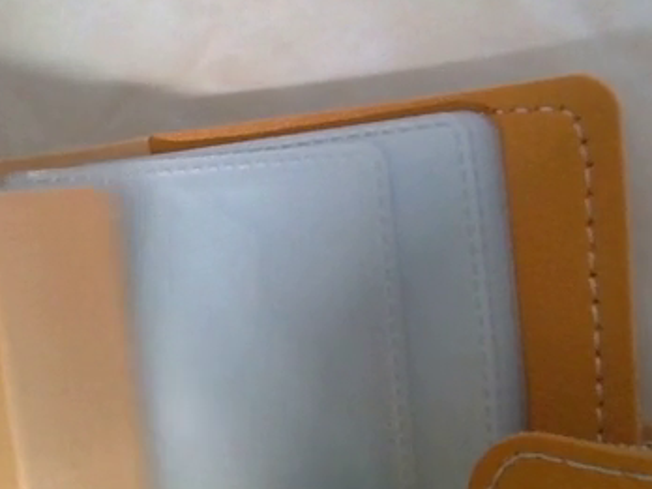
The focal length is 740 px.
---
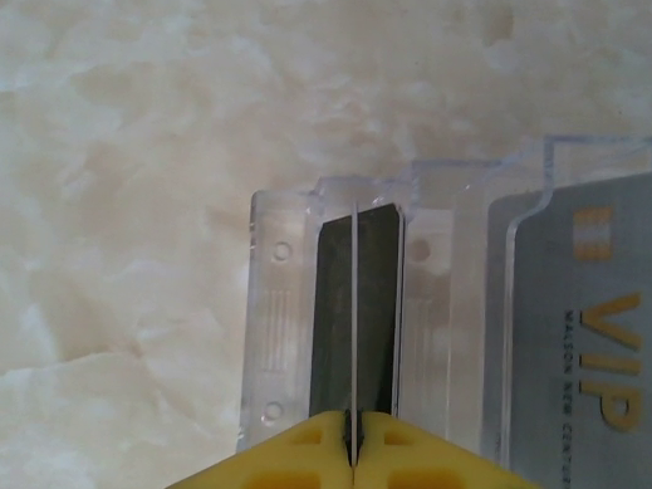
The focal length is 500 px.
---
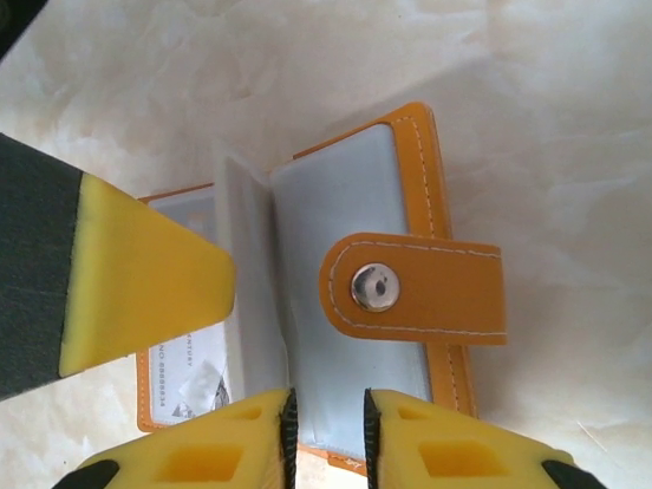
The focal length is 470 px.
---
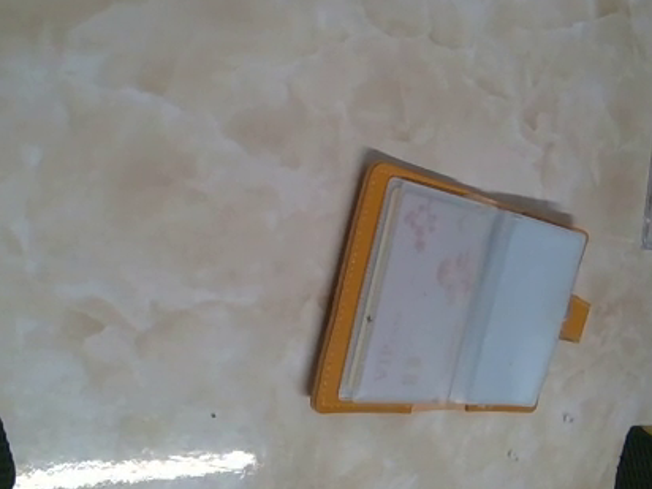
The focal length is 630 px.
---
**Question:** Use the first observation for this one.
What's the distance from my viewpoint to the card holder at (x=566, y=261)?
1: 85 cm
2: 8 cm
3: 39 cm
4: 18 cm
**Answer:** 2: 8 cm

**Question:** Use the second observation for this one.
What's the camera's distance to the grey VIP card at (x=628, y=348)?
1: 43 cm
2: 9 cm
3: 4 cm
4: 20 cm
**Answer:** 2: 9 cm

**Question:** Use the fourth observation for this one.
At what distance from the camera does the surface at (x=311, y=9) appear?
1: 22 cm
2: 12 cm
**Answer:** 1: 22 cm

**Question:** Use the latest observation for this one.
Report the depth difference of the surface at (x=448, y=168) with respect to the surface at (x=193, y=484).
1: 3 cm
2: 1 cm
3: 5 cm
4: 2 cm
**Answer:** 3: 5 cm

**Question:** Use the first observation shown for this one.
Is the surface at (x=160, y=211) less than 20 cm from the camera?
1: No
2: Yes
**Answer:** 2: Yes

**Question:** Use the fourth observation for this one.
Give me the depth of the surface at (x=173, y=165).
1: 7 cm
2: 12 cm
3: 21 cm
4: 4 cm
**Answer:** 3: 21 cm

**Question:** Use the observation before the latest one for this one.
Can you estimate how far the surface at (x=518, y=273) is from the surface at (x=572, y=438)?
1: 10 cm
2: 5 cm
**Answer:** 2: 5 cm

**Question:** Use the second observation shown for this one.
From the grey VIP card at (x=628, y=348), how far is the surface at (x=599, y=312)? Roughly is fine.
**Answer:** 1 cm

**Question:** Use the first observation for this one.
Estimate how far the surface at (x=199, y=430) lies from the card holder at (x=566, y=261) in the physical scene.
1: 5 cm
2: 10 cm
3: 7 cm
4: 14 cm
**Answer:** 1: 5 cm

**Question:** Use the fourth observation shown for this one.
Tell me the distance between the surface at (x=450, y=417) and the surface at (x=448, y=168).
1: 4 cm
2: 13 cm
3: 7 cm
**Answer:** 2: 13 cm

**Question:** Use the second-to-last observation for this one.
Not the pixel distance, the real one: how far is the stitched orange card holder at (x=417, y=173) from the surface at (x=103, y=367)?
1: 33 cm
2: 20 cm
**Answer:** 2: 20 cm

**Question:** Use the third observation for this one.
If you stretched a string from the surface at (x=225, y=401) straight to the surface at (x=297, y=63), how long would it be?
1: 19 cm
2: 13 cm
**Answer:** 2: 13 cm

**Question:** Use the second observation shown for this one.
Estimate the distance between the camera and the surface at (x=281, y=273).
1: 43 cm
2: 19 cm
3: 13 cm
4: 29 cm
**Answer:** 2: 19 cm

